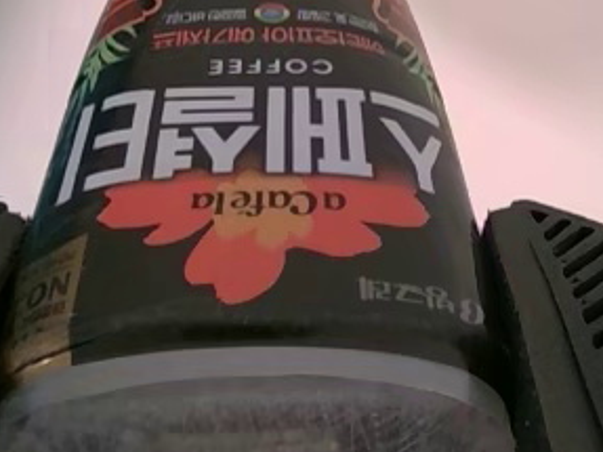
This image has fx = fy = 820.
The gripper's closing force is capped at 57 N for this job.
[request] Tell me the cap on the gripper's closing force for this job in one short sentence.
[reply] The closing force is capped at 57 N.
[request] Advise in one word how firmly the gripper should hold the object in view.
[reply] Gently
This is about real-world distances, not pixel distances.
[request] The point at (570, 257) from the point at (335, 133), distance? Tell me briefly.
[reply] I get 1.3 inches.
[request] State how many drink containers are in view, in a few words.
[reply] Just one
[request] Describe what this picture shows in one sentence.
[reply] A dark drink container with a red flower and Korean lettering on its label appears upside down between two black gripper fingers against a pale pinkish background.
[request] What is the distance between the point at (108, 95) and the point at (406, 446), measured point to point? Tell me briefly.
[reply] Best guess: 2.5 inches.
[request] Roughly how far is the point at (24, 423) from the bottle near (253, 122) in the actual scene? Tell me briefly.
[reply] ~1.7 inches
